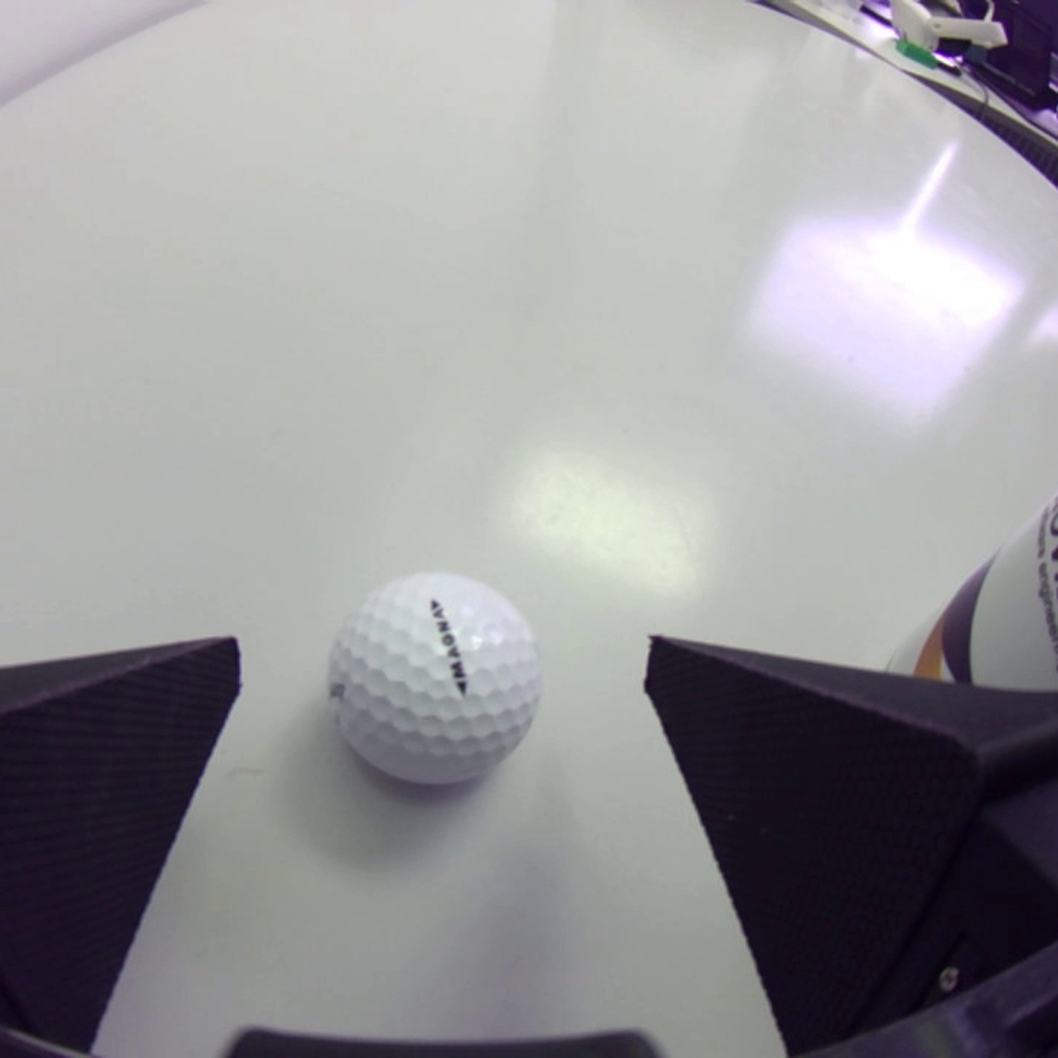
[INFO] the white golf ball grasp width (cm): 4
